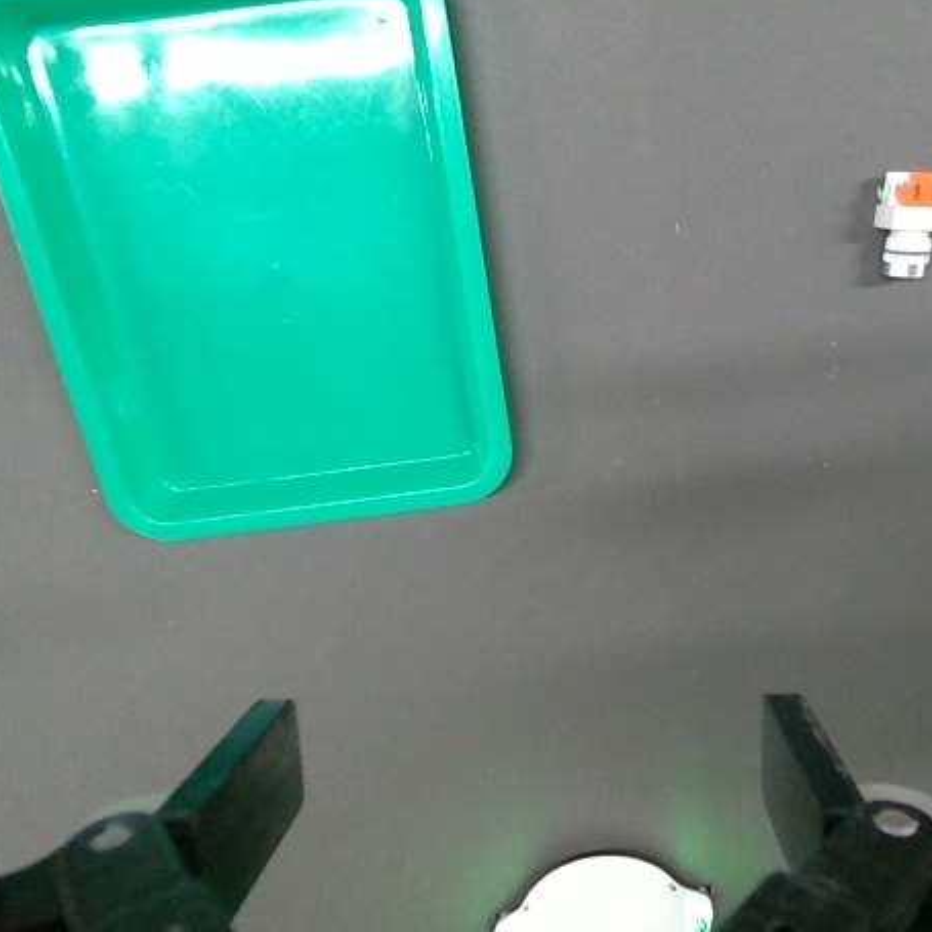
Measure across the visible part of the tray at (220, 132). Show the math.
True span ≈ 26.2 cm
Edge pixels: (27, 265), (475, 198)
Span in the image = √((475 - 27)² + (265 - 198)²) = 453 px
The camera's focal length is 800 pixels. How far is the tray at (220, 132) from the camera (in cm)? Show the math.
Distance = focal length · true span / span in the image = 800 · 26.2 / 453 = 46.3 cm
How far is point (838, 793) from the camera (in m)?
0.116
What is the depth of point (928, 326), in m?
0.533
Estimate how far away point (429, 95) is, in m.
0.453
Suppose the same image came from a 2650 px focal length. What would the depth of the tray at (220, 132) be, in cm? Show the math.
Distance = focal length · true span / span in the image = 2650 · 26.2 / 453 = 153.3 cm
